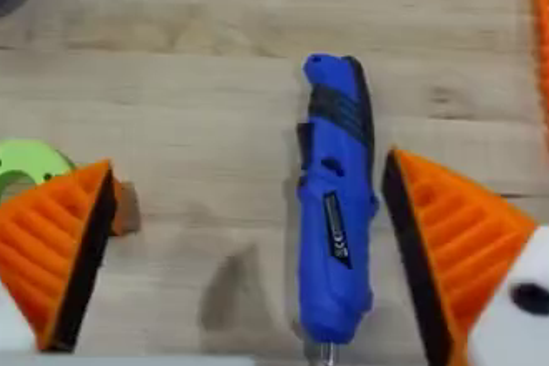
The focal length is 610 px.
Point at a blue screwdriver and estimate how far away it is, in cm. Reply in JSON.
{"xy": [336, 137], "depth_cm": 42.6}
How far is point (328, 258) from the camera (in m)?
0.39
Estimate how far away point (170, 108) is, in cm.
47.8
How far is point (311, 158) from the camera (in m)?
0.43
